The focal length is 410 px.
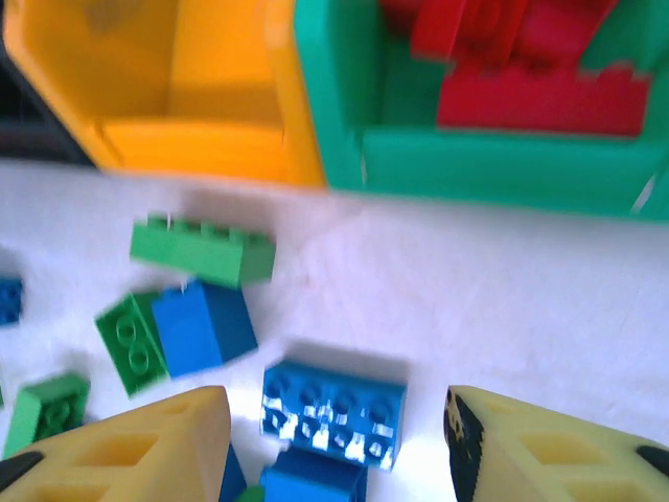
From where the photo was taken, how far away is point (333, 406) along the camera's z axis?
0.177m

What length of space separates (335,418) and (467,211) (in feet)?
0.348

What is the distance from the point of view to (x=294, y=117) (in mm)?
140

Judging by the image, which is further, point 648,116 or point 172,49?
point 172,49

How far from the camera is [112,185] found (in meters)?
0.246

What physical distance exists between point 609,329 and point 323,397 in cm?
11.9

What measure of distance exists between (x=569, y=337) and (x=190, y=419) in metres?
0.153

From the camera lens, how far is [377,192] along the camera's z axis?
0.156 metres

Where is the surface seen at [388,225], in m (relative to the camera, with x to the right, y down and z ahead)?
(0.027, -0.012, 0.190)

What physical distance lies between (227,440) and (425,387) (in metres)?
0.117

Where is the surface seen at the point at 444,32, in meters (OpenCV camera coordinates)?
(0.037, -0.071, 0.132)

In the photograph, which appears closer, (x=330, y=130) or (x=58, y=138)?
(x=330, y=130)

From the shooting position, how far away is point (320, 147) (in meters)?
0.146

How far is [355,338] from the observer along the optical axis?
7.72 inches

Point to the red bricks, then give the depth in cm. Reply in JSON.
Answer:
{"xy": [523, 63], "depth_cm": 14.9}

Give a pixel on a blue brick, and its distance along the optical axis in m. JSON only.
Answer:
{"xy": [335, 389], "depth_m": 0.177}

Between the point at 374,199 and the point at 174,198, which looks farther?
the point at 174,198

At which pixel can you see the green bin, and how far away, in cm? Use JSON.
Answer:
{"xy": [491, 162], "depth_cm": 13.3}

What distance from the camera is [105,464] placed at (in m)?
0.069

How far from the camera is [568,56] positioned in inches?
5.61
